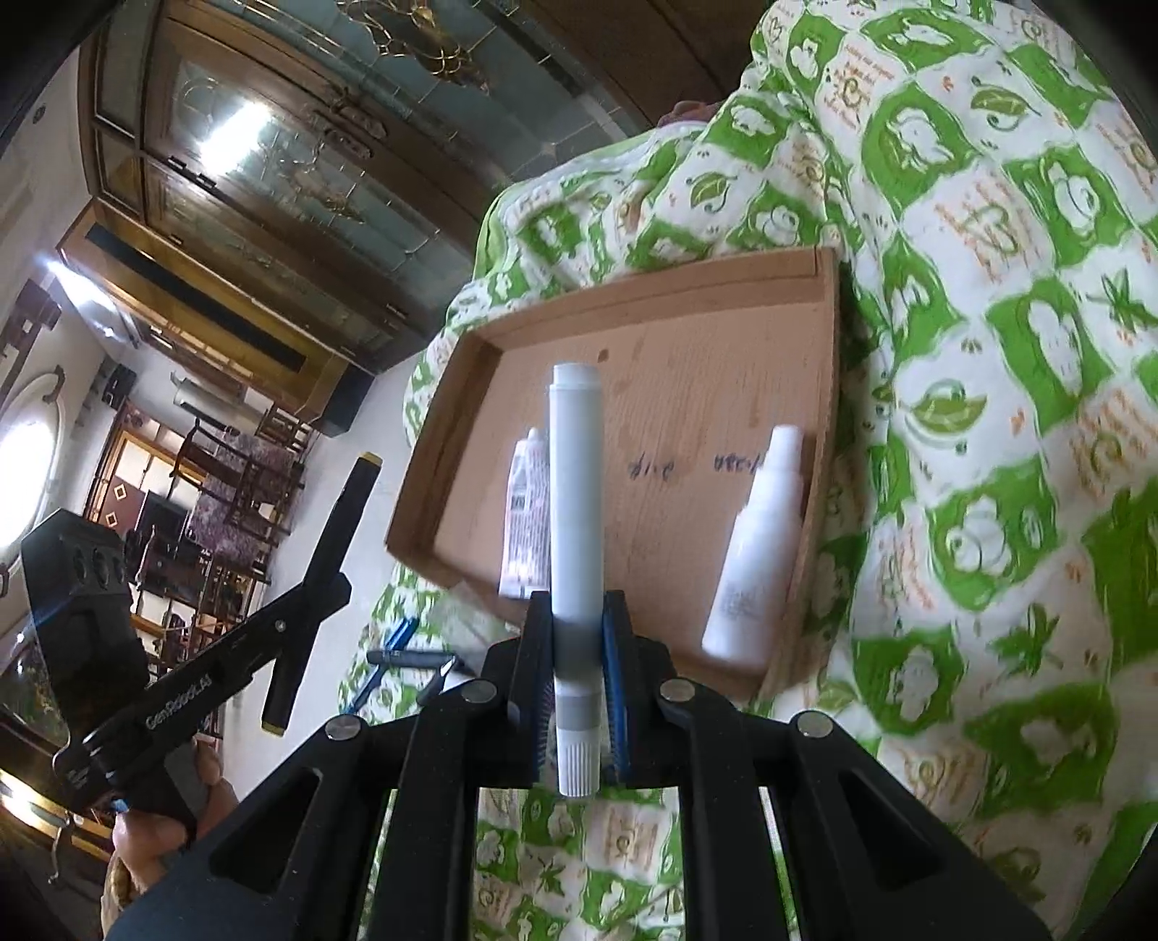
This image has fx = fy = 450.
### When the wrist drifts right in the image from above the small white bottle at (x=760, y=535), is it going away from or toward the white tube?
Away from

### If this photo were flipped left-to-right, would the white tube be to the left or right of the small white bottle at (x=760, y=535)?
Right

